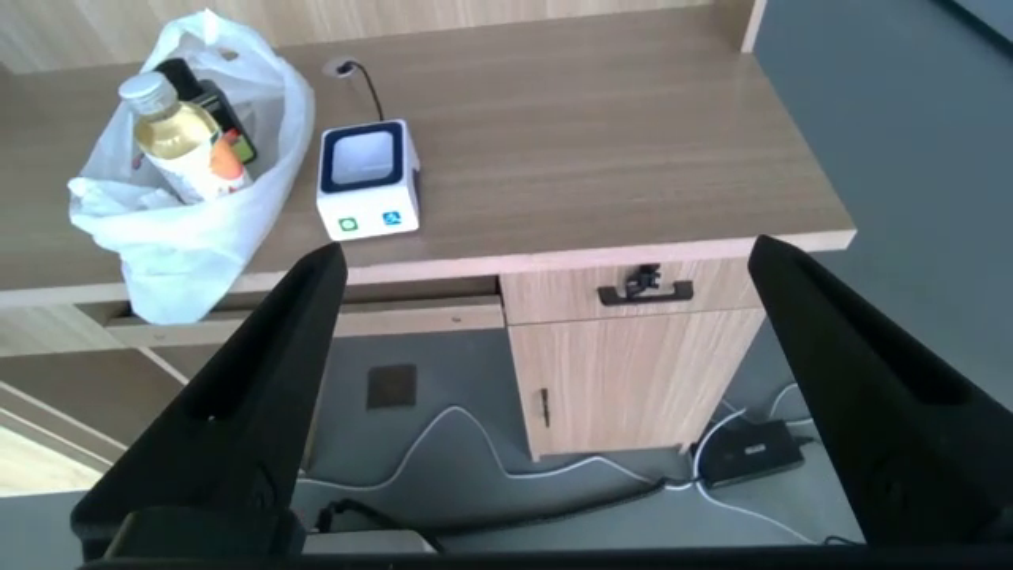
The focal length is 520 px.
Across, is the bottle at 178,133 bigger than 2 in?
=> yes
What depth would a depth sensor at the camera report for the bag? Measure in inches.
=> Roughly 19.0 in.
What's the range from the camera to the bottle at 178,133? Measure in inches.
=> 18.5 in.
